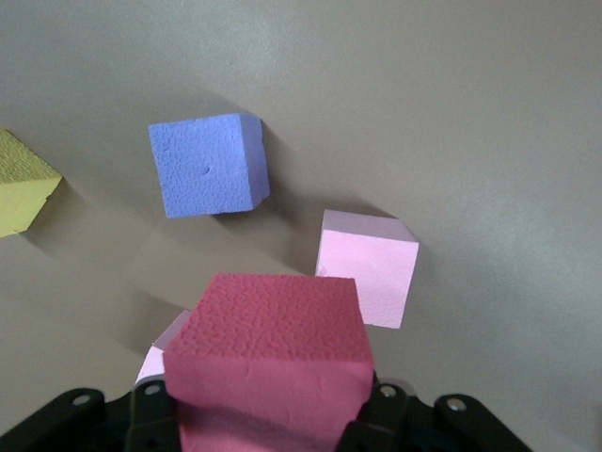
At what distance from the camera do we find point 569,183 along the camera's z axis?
0.266m

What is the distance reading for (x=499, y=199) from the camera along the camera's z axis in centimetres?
27.3

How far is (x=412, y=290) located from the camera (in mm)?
296

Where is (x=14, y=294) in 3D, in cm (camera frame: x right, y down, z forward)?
(-26.2, 5.8, 32.8)

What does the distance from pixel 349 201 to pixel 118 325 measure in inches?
9.20

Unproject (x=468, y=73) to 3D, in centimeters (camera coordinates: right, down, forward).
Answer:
(11.6, -11.0, 25.4)

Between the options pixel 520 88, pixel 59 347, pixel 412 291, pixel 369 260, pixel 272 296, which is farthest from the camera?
pixel 59 347

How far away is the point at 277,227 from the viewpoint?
0.292 m

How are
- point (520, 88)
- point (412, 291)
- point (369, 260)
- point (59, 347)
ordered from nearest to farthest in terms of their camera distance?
point (369, 260)
point (520, 88)
point (412, 291)
point (59, 347)

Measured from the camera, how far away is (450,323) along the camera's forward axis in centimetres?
30.0

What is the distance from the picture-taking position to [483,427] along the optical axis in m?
0.091

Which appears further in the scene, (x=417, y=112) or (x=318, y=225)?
(x=318, y=225)

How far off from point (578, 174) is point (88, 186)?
1.243ft

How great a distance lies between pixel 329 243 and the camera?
228mm

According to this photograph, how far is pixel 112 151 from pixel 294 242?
0.163 meters

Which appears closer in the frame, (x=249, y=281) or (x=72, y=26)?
(x=249, y=281)

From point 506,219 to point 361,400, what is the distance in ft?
0.754

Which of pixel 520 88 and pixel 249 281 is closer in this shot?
pixel 249 281

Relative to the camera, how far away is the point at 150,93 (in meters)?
0.275

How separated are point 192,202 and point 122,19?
0.154m

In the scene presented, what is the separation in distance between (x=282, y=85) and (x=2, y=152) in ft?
0.703

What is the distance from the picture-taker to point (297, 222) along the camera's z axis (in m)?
0.290

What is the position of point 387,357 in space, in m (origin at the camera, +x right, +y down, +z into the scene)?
(0.071, 0.109, 0.312)
